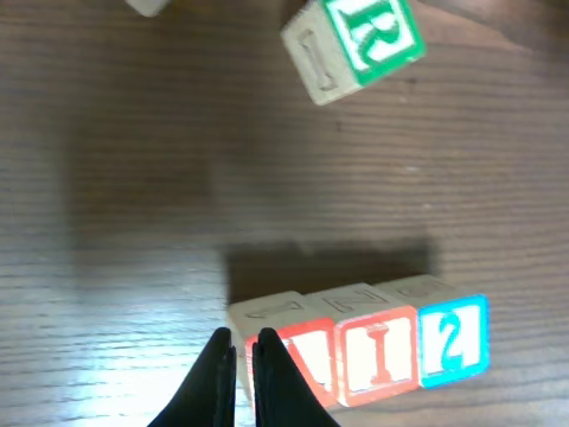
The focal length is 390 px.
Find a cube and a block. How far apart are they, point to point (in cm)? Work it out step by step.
Cube: pixel (376, 320), depth ≈ 12.7 cm
Block: pixel (453, 308), depth ≈ 13.4 cm
Gap across the image ≈ 3.0 cm
Depth gap = 13.4 − 12.7 = 0.7 cm
Distance = √(gap across the image² + depth gap²) = √(3.0² + 0.7²) = 3.1 cm
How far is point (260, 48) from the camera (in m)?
0.14
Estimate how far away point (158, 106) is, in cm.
13.3
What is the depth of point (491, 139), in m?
0.17
